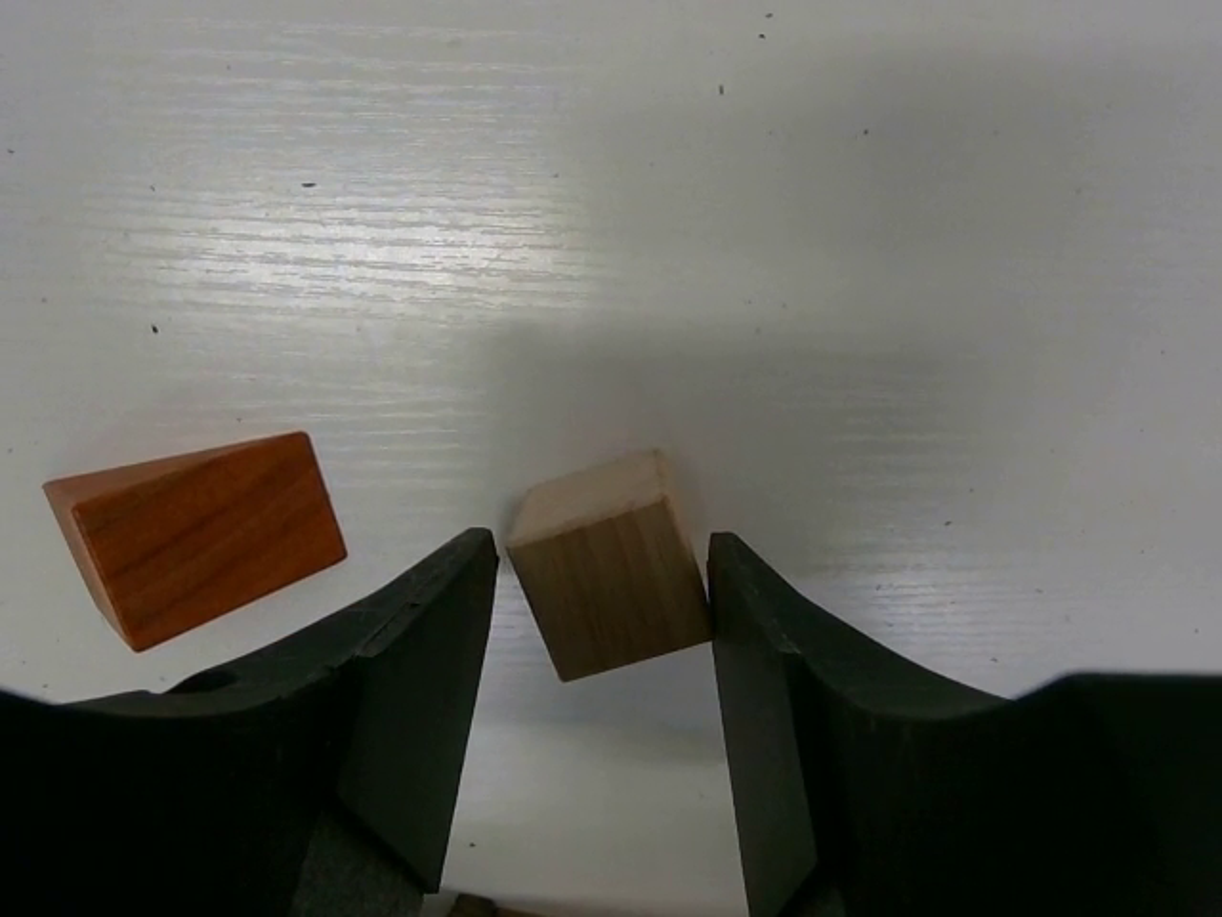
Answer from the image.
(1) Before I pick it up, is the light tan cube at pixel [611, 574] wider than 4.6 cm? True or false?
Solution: False
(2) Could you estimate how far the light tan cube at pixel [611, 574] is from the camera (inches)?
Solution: Roughly 5.2 in.
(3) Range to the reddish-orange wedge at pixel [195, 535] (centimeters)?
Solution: I'd estimate 14.0 cm.
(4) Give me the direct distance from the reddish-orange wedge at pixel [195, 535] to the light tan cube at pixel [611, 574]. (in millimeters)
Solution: Around 79 mm.
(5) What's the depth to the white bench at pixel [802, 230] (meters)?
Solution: About 0.142 m from the camera.
